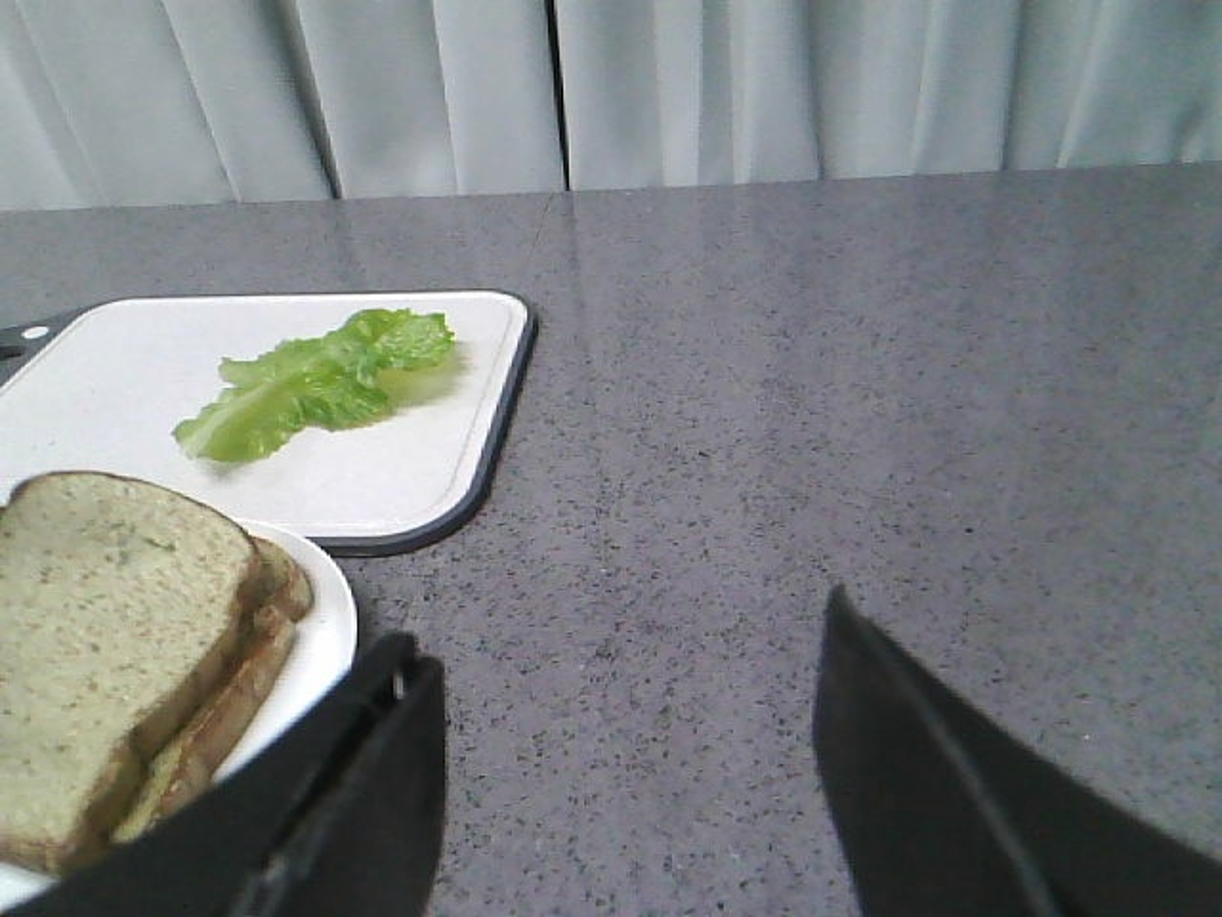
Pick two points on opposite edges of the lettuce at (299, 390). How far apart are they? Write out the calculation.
Actual size: about 14.9 cm
Edges: (174, 435), (451, 336)
Size in pixels = sqrt((451 - 174)^2 + (435 - 336)^2) = 294 px
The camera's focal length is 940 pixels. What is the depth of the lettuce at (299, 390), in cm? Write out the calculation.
Depth = focal length * actual size / size in pixels = 940 * 14.9 / 294 = 47.6 cm
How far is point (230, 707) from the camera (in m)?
0.332
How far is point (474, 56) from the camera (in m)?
0.706
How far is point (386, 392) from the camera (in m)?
0.521
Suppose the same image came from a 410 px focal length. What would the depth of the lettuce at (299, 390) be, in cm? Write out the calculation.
Depth = focal length * actual size / size in pixels = 410 * 14.9 / 294 = 20.8 cm
